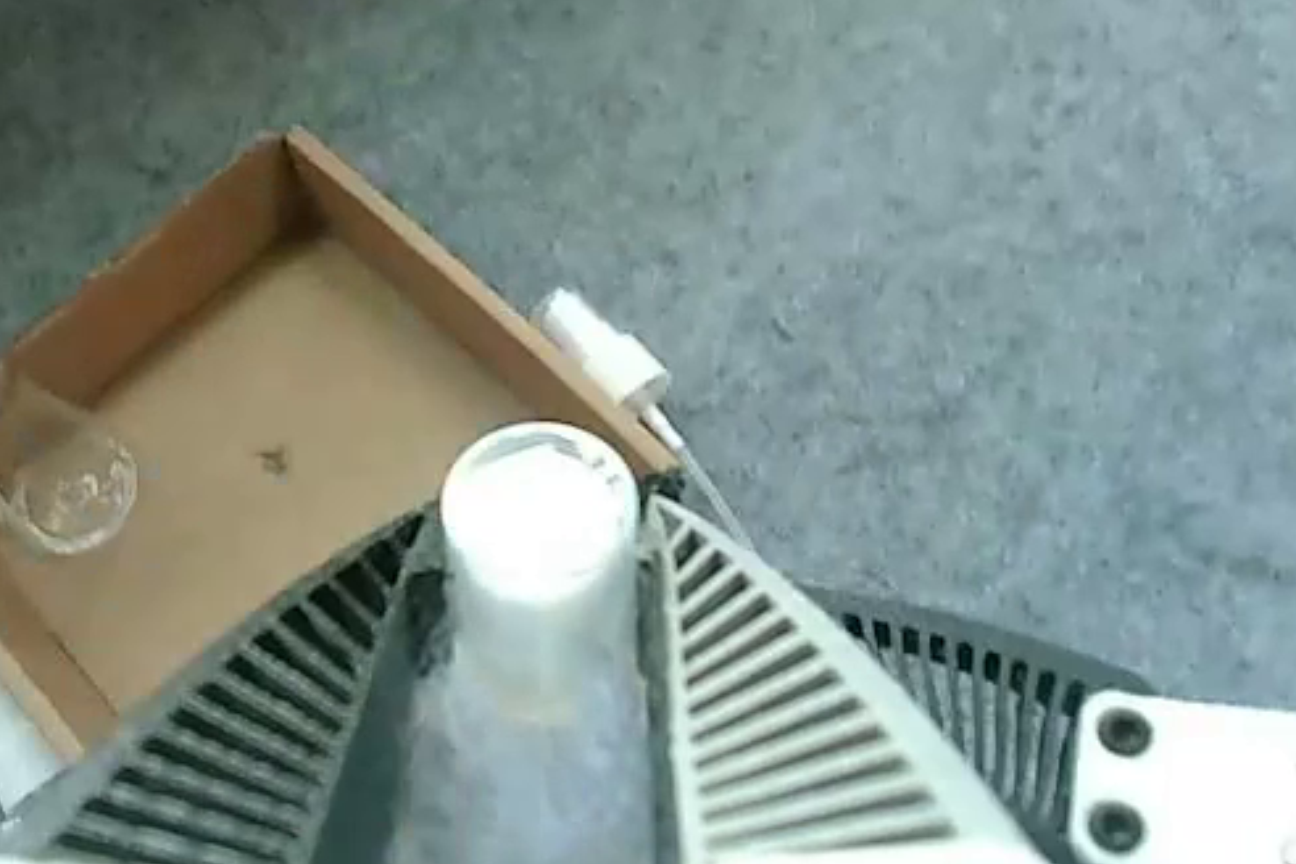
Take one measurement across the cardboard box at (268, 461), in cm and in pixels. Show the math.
Physical size ≈ 15.3 cm
Edge pixels: (1, 675), (485, 288)
Size in pixels = sqrt((485 - 1)^2 + (675 - 288)^2) = 620 px
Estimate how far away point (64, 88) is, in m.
0.409
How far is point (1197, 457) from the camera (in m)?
0.321
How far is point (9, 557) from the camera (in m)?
0.340
